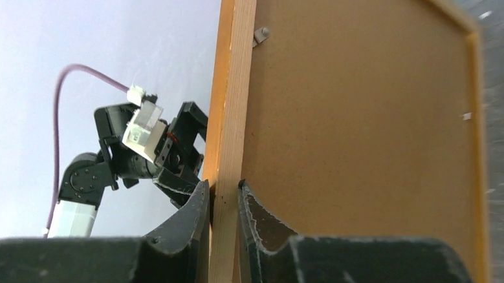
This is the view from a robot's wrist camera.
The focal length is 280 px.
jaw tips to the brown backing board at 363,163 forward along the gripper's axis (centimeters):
5.2
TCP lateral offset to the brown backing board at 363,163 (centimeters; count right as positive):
10.8
